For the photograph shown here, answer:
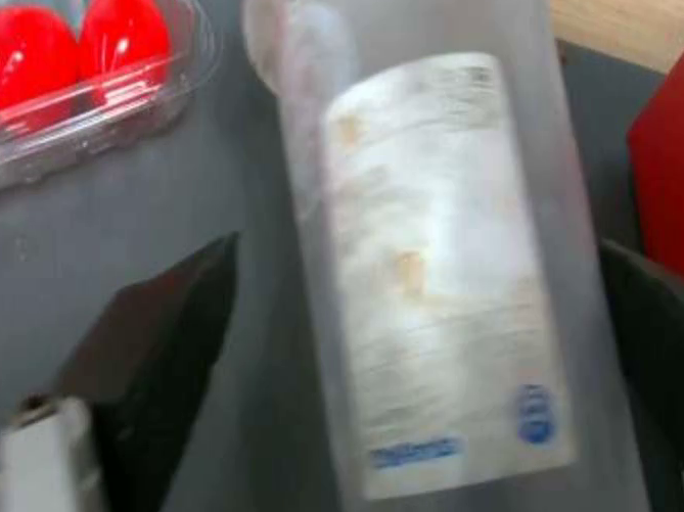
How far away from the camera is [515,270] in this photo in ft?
0.304

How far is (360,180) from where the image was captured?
0.326ft

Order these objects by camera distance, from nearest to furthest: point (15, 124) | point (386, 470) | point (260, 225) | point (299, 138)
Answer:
point (386, 470)
point (299, 138)
point (15, 124)
point (260, 225)

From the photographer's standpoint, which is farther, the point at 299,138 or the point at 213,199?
the point at 213,199

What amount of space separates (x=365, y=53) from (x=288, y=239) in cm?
6.9

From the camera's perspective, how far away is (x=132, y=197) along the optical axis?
0.162 metres

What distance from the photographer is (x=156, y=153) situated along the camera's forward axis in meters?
0.171

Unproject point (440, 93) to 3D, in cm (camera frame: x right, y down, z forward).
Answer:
(2.0, -2.5, 10.0)

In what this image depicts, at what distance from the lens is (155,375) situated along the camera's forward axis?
0.284 feet

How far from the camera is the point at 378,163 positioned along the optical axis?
0.099 meters

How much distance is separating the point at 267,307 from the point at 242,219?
0.026m

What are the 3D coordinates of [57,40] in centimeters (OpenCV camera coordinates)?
(-8.5, -4.8, 15.1)

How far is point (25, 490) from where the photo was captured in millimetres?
68

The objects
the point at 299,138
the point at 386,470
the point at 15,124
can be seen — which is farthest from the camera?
the point at 15,124

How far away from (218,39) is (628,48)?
0.199 metres

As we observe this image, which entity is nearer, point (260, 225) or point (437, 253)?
point (437, 253)

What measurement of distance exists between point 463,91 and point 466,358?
1.60 inches

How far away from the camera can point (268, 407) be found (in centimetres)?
14.1

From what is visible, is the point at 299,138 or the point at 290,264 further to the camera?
the point at 290,264

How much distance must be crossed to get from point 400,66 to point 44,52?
0.110m

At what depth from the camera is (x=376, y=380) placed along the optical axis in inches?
3.68

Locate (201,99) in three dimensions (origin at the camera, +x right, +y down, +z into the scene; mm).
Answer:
(-51, -43, 183)

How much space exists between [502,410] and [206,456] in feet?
0.266
